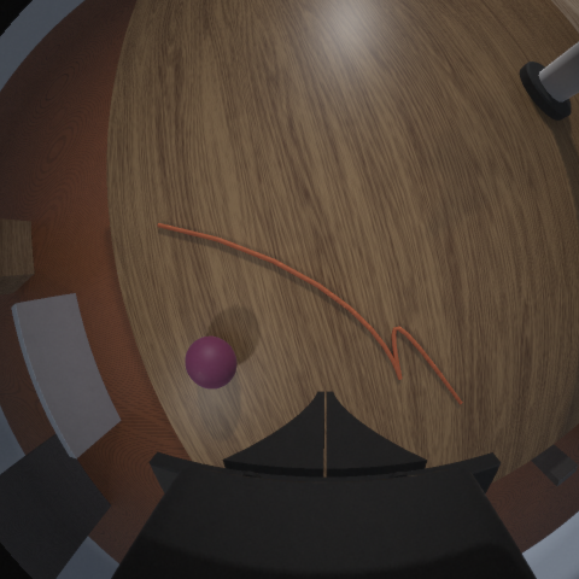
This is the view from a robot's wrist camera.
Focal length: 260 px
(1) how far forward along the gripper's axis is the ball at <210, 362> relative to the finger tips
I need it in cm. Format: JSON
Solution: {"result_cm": 5.8}
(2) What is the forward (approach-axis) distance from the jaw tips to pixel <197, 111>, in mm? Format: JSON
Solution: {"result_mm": 100}
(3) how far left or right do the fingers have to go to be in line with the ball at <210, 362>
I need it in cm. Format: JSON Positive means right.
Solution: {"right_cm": -8.2}
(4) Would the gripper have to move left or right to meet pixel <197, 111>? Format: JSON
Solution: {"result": "left"}
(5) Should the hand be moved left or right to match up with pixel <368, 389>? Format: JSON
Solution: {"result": "right"}
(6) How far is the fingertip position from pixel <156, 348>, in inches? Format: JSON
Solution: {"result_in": 7.5}
